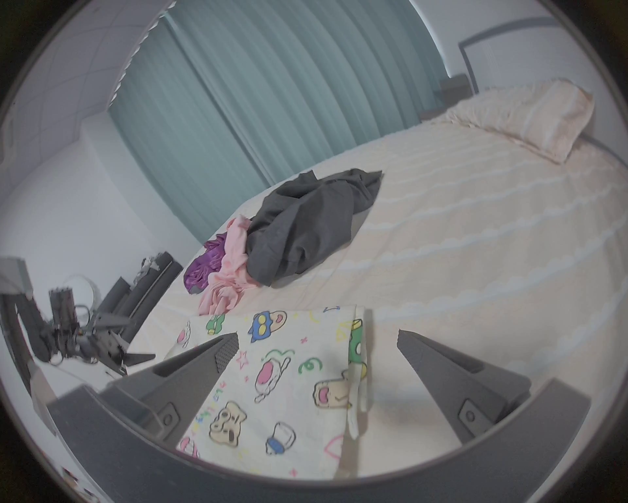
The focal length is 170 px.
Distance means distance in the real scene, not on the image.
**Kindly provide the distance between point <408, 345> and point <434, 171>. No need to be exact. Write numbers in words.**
Thirty-nine centimetres

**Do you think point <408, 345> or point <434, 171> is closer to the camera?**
Point <408, 345>

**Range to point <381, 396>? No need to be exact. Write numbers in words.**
Eleven centimetres

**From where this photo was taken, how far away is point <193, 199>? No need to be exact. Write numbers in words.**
One hundred seventy-nine centimetres

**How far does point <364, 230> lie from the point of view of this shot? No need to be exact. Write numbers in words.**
Twenty-eight centimetres

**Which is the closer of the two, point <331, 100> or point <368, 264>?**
Point <368, 264>

